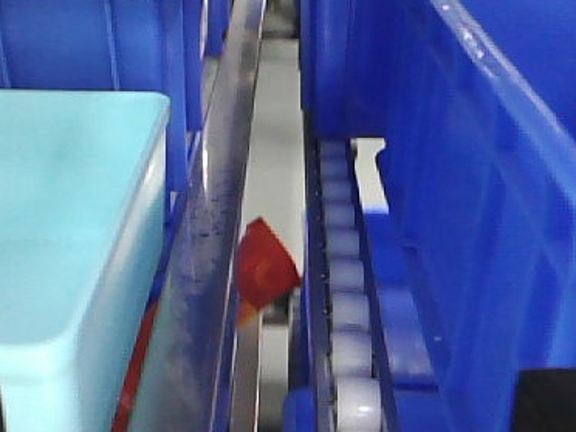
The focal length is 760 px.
(1) How much farther than point (519, 298) is point (206, 298) from the camera? I need it in inches. Digits only.
Solution: 6.4
(2) In this picture, how far from the camera is point (158, 141)? I need it in inches. Digits only.
Solution: 17.3
(3) What is the distance between the camera and point (82, 44)? I need it in inches. Digits only.
Solution: 18.2
(4) depth of point (421, 33)
I need it in inches. Digits only.
Solution: 17.5
